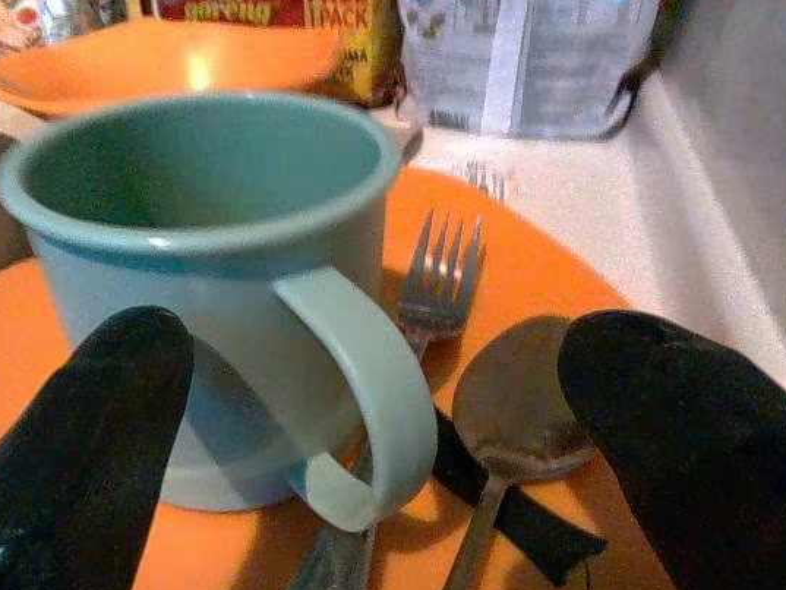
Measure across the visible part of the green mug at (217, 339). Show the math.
Real size ≈ 10.5 cm
Edge pixels: (189, 97), (237, 509)
Size in pixels = √((237 − 189)² + (509 − 97)²) = 415 px
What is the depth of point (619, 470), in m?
0.083
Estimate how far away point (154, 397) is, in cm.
8.1
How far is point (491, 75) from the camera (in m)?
0.348
